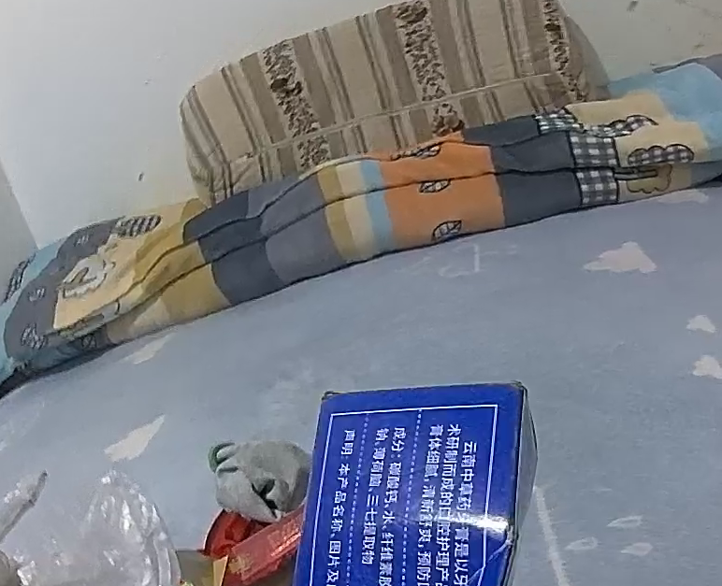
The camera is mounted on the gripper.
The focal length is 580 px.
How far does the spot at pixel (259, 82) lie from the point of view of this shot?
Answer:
Approximately 1066 millimetres.
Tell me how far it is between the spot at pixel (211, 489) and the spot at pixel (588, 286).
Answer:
Approximately 431 millimetres.
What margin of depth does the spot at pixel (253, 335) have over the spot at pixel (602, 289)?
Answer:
Approximately 196 millimetres.
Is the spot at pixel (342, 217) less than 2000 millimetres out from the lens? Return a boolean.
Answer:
True
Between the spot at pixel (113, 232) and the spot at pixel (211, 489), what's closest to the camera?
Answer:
The spot at pixel (211, 489).
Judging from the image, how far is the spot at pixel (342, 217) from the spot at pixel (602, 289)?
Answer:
Approximately 428 millimetres.
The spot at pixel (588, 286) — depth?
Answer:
Approximately 586 millimetres.
